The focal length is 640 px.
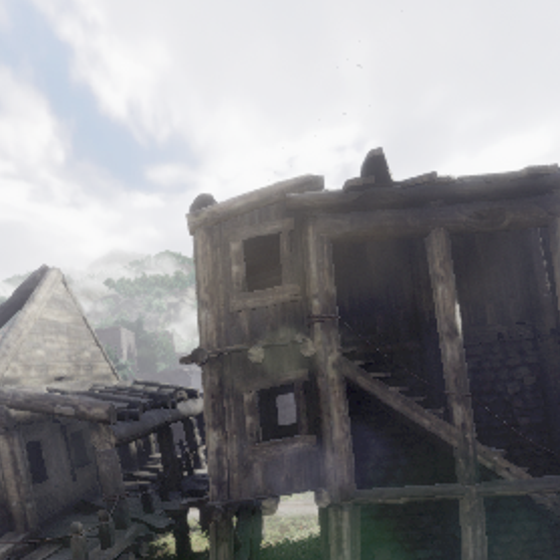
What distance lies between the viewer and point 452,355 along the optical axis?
38.0ft

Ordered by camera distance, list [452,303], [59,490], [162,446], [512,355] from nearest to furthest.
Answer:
[452,303]
[512,355]
[59,490]
[162,446]

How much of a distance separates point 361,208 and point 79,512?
31.6 ft

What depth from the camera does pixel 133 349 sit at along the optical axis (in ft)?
212

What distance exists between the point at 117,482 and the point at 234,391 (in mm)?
3294

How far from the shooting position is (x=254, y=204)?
1255cm

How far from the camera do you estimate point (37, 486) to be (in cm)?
1363

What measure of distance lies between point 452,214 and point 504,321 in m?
3.24

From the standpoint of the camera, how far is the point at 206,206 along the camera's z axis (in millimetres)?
12829

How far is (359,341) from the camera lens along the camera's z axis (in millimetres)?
13945

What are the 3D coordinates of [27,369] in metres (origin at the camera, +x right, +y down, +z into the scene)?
(-5.98, 2.19, 15.26)

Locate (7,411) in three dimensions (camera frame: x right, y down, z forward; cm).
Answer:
(-560, 275, 1307)

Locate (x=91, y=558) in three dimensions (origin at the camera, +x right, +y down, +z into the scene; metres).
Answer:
(-3.33, 4.91, 10.70)

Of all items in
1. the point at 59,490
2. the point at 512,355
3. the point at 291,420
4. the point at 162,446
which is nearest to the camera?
the point at 512,355

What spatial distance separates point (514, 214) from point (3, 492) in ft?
37.3

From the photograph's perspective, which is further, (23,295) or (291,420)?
(291,420)

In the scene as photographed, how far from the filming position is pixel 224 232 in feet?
40.8

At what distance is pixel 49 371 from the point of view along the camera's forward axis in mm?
16399

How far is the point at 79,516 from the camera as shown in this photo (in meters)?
14.4

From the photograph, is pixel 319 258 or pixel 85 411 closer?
pixel 319 258

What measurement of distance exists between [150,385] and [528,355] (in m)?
14.5

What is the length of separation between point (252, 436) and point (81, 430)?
281 inches
